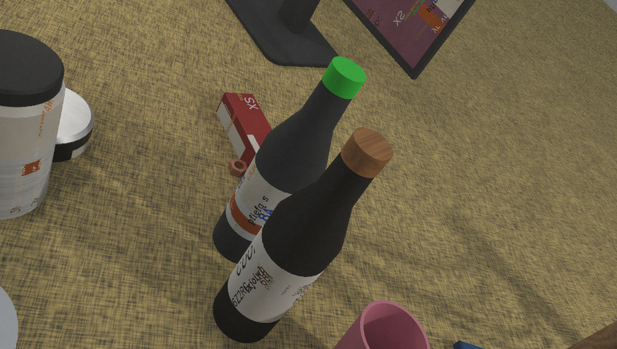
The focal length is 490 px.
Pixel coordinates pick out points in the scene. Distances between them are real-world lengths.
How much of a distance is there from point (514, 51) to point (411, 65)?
97.8 cm

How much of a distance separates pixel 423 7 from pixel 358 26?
1.373ft

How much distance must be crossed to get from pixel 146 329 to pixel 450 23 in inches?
19.73

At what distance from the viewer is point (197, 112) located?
0.623 m

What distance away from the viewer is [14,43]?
0.354m

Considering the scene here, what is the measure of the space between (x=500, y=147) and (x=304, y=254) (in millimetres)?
741

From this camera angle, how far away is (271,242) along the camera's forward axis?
364mm

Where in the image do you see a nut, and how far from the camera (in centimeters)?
(239, 165), 58.7 centimeters

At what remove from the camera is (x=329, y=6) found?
1.058m

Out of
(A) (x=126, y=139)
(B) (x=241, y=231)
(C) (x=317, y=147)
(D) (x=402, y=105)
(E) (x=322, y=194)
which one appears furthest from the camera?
(D) (x=402, y=105)

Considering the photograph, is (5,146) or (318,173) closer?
(5,146)

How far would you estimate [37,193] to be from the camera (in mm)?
414

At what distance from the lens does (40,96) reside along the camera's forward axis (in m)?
0.339

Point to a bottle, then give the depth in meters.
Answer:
[297,241], 0.350 meters

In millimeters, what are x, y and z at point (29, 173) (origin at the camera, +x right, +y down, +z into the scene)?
(-219, -1, 385)

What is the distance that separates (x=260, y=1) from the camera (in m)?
0.895

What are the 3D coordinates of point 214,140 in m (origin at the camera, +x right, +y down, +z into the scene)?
(-0.116, -0.042, 0.602)

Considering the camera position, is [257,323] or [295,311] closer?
[257,323]

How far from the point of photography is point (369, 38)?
1.043 m
